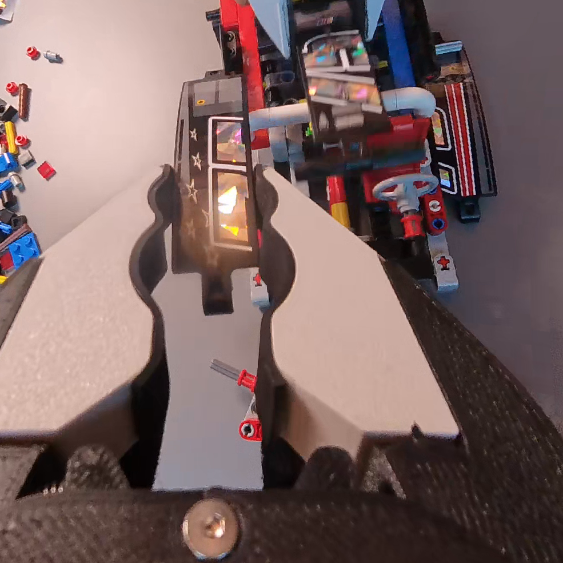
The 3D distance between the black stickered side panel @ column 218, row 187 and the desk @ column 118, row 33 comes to 21.0 cm.
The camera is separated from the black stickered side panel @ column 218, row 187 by 12.8 cm.
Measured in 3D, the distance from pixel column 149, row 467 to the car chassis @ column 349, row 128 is 17.5 cm.
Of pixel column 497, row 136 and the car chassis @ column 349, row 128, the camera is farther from pixel column 497, row 136.
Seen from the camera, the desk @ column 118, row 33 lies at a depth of 26.5 cm.
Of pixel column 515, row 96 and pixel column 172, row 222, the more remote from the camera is pixel column 515, row 96.
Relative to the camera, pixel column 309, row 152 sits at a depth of 16.2 cm.
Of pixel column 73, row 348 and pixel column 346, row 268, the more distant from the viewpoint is pixel column 346, row 268.
